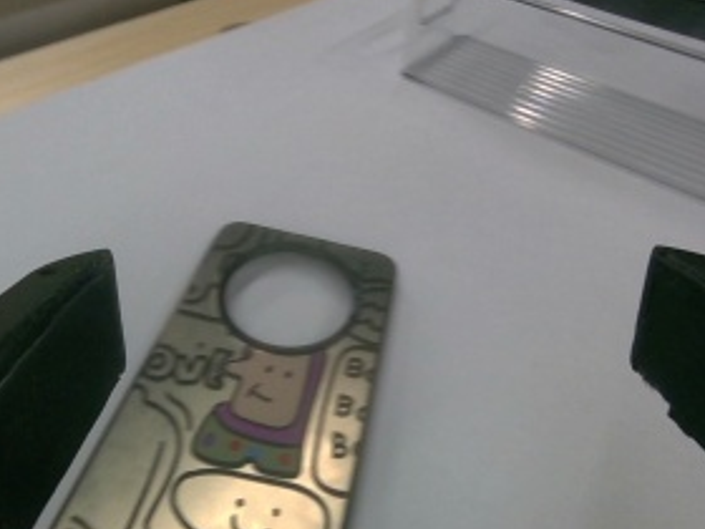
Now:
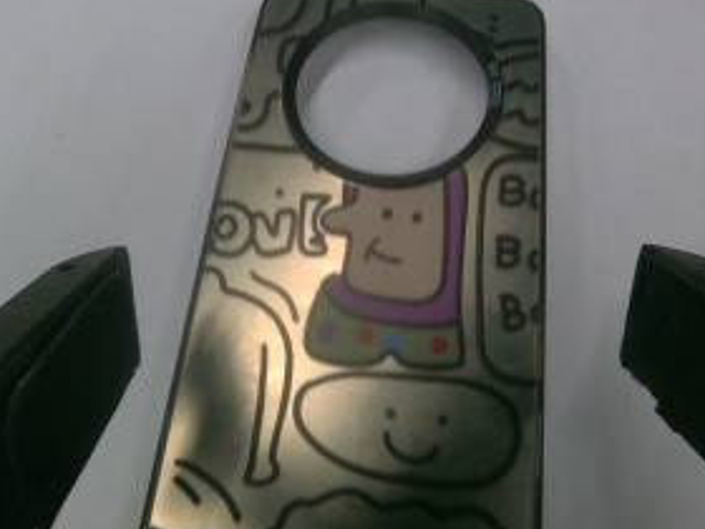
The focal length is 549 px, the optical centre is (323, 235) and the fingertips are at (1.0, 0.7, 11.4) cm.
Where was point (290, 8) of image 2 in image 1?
[237, 236]
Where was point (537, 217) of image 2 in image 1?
[368, 387]
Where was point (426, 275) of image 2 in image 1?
[286, 412]
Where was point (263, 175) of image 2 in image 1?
[192, 332]
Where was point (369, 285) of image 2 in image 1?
[246, 413]
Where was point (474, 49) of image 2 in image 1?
[349, 279]
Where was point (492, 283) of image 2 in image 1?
[329, 424]
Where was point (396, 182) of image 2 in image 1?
[280, 351]
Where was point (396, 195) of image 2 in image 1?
[278, 358]
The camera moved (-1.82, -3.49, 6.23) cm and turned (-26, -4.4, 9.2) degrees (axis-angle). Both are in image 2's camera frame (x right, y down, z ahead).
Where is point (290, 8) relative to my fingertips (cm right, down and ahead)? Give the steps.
In image 1: (237, 236)
Lens distortion: small
Without the rotation = (237, 236) rotated by (26, 4.4, -9.2) degrees = (253, -17)
Shift in x = 253 - 290 = -37 px
Pixels from centre = 253 - 323 = -70 px
Depth = (focal length * move right - pixels from centre * move ahead) / shift = (549 * (-1.82) - (-70) * 6.23) / (-37) = (-999.18 - (-436.1)) / (-37) = -563.08 / (-37) = 15.2 cm
Right of the camera = (x - centre x) * depth / focal length = (290 - 323) * 15.2 / 549 = -0.9 cm
Down from the camera = (y - centre y) * depth / focal length = (8 - 235) * 15.2 / 549 = -6.3 cm
From the fingertips = (right, down, depth) - fingertips = (-0.9, -6.3, 15.2) - (1.0, 0.7, 11.4) = (-1.9, -7.0, 3.8) cm
Would closing now pinch that exact spot? no
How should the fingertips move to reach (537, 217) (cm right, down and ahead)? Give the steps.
In image 1: (368, 387)
Lens distortion: small
Without the rotation = (368, 387) rotated by (26, 4.4, -9.2) degrees = (414, 122)
Shift in x = 414 - 537 = -123 px
Pixels from centre = 414 - 323 = 91 px
Depth = (focal length * move right - pixels from centre * move ahead) / shift = (549 * (-1.82) - 91 * 6.23) / (-123) = (-999.18 - 566.93) / (-123) = -1566.11 / (-123) = 12.7 cm
Right of the camera = (x - centre x) * depth / focal length = (537 - 323) * 12.7 / 549 = 5.0 cm
Down from the camera = (y - centre y) * depth / focal length = (217 - 235) * 12.7 / 549 = -0.4 cm
From the fingertips = (right, down, depth) - fingertips = (5.0, -0.4, 12.7) - (1.0, 0.7, 11.4) = (4.0, -1.1, 1.3) cm
Would closing now pinch that exact spot? no
